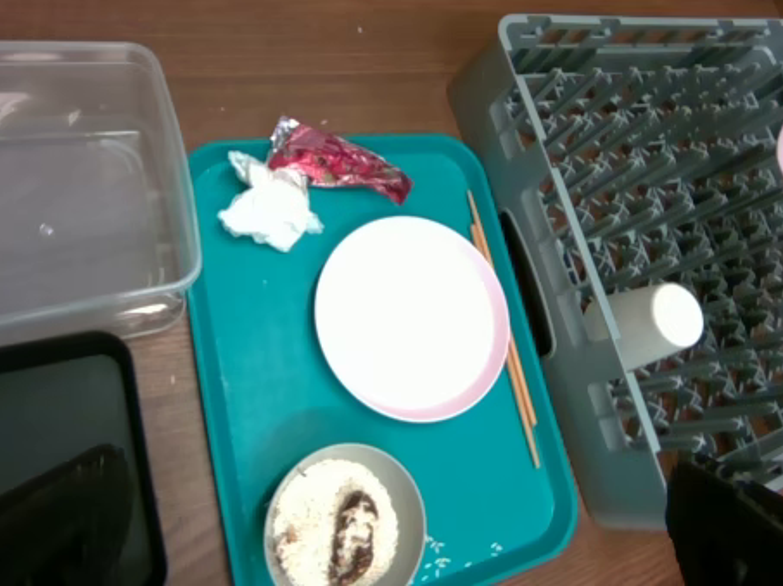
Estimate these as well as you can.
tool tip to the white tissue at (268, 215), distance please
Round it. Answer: around 40cm
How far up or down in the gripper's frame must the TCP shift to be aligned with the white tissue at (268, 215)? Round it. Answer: down: 9cm
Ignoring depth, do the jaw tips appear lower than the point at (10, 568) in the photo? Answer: no
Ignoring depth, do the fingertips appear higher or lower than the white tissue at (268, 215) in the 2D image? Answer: lower
